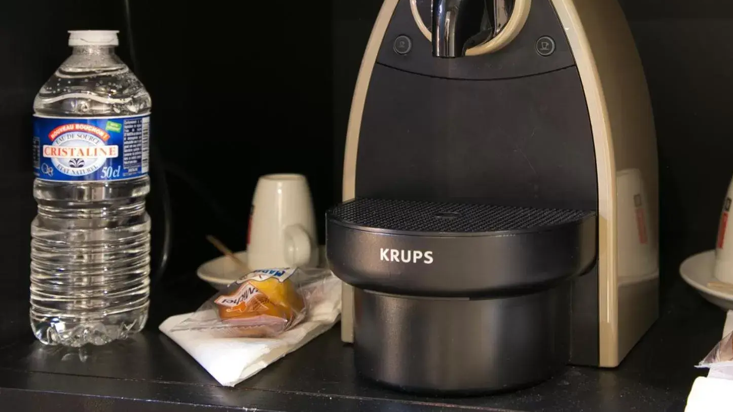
[request] How wide should I open the fingers to get around the plastic water bottle near (90,198) in cm? Number only.
[reply] 6.6
[request] Which is of larger size, the black cup support tray near (456,247) or the wrapped madeleine cake near (260,303)?
[reply] black cup support tray
[request] What's the biggest dimension of the plastic water bottle near (90,198) in cm? Number only.
[reply] 19.3
[request] What's the distance from my viewpoint to the cream plastic machine housing near (516,104) in cm? Number only.
[reply] 85.3
